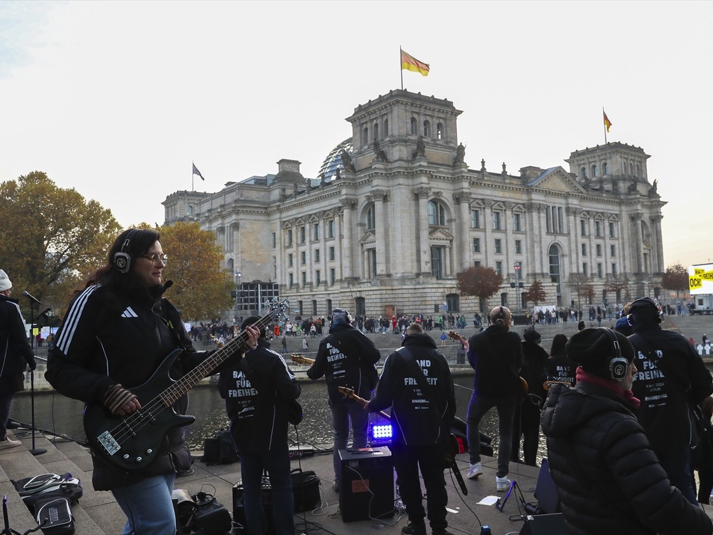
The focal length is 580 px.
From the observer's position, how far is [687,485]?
19.6 ft

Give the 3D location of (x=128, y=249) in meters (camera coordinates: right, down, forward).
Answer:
(-1.50, -0.12, 3.82)

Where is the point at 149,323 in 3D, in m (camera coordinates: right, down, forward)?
(-1.32, 0.36, 3.73)

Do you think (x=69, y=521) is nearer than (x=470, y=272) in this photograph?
Yes

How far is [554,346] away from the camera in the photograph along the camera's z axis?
8923mm

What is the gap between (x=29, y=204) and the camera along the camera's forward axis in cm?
4365

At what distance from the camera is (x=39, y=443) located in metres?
10.0

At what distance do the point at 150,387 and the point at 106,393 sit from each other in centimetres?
30

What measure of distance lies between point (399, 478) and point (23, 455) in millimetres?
5801

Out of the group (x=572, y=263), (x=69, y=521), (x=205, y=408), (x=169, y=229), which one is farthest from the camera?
(x=572, y=263)

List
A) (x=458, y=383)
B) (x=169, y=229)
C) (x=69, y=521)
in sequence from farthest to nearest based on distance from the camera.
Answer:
1. (x=169, y=229)
2. (x=458, y=383)
3. (x=69, y=521)

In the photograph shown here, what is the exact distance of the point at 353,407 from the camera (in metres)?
8.01

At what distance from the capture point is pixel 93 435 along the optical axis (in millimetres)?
3408

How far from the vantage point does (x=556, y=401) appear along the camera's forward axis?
3.56 m

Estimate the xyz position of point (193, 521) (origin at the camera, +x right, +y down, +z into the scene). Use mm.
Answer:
(-1678, 2613, 5974)

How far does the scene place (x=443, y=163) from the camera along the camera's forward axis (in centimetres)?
6200

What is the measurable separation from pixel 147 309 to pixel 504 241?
6552 centimetres

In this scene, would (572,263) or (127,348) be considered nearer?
(127,348)

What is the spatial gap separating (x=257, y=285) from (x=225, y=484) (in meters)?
47.3

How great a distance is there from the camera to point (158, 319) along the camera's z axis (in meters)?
3.87

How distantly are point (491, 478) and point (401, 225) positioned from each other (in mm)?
51032

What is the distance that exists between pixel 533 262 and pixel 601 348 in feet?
225

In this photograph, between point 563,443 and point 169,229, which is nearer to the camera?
point 563,443
